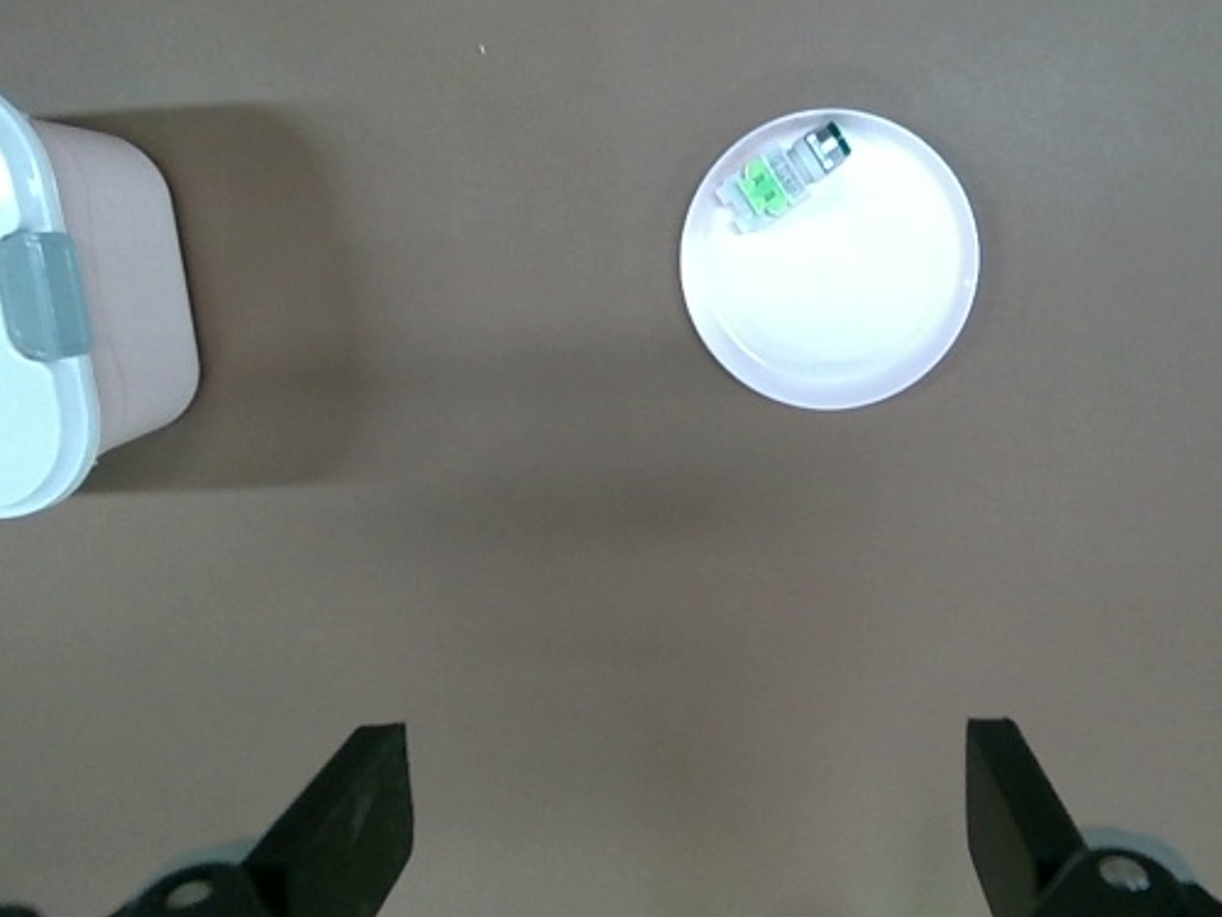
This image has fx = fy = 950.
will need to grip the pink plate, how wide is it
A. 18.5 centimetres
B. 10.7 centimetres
A

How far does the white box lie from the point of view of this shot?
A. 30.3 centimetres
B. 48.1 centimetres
B

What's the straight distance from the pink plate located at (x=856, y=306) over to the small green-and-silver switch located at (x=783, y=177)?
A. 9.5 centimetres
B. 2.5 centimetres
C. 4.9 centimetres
A

